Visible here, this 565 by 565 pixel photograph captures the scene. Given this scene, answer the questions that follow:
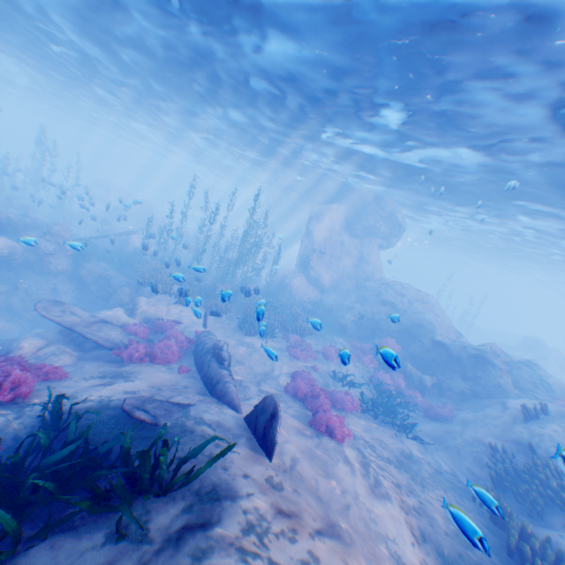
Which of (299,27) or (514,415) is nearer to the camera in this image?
(299,27)

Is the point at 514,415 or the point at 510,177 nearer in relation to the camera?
the point at 514,415

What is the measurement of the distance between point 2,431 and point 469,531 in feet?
24.2

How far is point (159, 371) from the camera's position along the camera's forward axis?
9719 millimetres

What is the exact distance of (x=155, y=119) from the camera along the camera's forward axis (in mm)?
28000

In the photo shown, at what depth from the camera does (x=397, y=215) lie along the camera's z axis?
89.1 ft

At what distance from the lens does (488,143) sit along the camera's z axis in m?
12.2

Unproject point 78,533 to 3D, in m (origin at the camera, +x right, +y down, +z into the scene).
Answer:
(-2.12, 2.61, 2.94)

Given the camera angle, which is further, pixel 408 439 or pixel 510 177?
pixel 510 177

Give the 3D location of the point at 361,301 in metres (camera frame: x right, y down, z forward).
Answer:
(6.45, 1.55, 23.05)

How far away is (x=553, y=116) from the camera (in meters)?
9.40

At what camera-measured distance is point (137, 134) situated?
132 feet

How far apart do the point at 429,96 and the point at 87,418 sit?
14.3 metres

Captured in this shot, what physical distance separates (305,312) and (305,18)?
17.0 metres

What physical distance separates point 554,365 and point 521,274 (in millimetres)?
24040

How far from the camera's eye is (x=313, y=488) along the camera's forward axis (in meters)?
5.24

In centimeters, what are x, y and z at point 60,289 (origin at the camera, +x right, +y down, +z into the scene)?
(-1397, 42, 1778)

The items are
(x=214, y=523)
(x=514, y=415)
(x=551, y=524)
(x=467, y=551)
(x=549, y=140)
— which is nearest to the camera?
(x=214, y=523)

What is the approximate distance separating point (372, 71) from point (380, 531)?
13387mm

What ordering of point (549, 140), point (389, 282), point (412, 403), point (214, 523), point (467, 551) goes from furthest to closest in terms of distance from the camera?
point (389, 282), point (412, 403), point (549, 140), point (467, 551), point (214, 523)

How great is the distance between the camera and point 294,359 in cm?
1548

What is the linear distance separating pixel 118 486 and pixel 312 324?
25.6 feet

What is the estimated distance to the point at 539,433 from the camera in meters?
10.6
